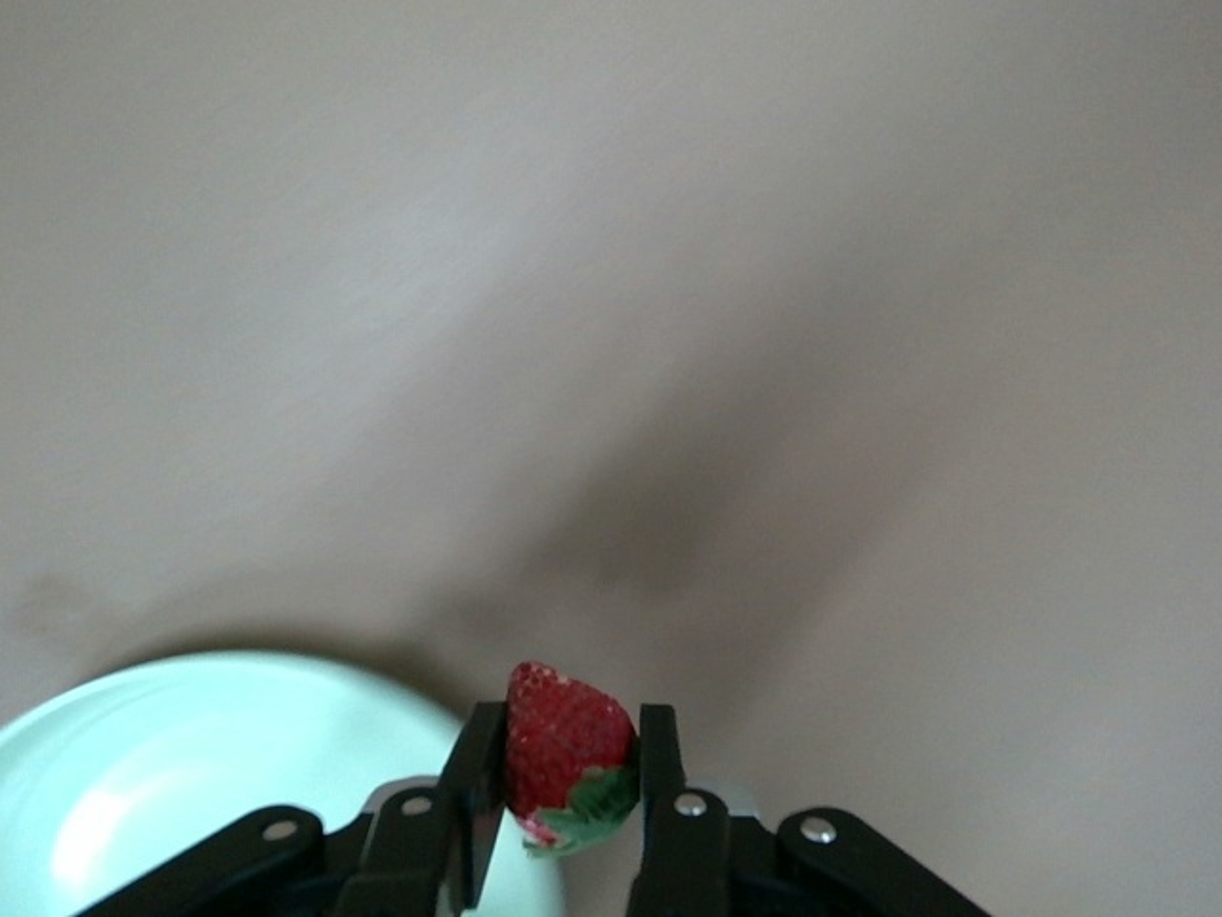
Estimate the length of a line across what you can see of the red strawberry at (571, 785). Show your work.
Actual span ≈ 3.3 cm
Edge pixels: (571, 679), (571, 851)
Apparent span = 851 − 679 = 172 px
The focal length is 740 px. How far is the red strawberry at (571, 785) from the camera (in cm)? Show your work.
Depth = focal length × actual span / apparent span = 740 × 3.3 / 172 = 14.2 cm
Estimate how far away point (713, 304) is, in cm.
24.1
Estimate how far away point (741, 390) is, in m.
0.247
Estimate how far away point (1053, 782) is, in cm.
29.0
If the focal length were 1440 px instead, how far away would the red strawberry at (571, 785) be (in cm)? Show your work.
Depth = focal length × actual span / apparent span = 1440 × 3.3 / 172 = 27.6 cm
